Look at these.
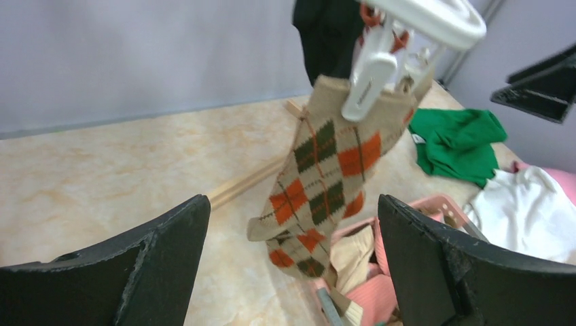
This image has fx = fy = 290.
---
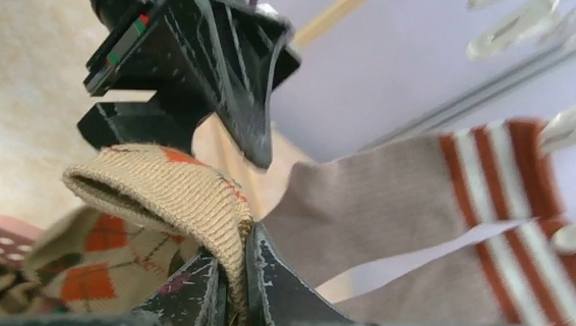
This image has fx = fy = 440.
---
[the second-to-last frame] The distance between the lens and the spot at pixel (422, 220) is 10.4 cm.
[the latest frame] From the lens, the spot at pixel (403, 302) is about 30.0 cm away.
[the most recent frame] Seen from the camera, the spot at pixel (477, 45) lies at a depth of 29.3 cm.
